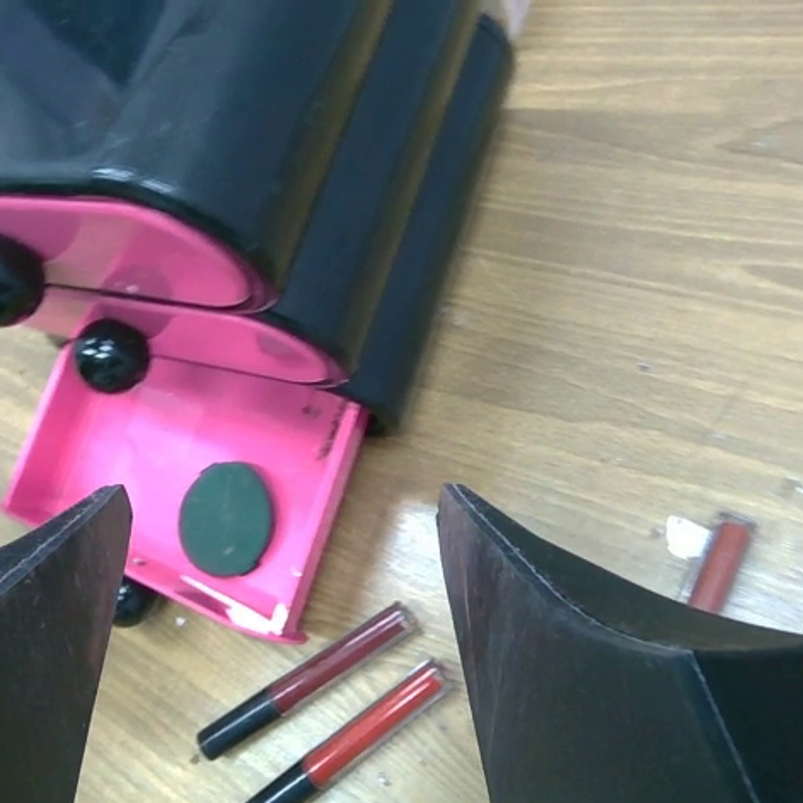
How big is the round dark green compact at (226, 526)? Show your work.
True size ~ 5.1 cm
Opposite edges: (226, 462), (226, 575)
Size in the image = 575 - 462 = 113 px
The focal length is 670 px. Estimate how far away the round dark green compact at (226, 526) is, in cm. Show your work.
Distance = focal length * true size / size in the image = 670 * 5.1 / 113 = 30.2 cm
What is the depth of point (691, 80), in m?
0.311
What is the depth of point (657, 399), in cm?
26.6
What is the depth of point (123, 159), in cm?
15.9
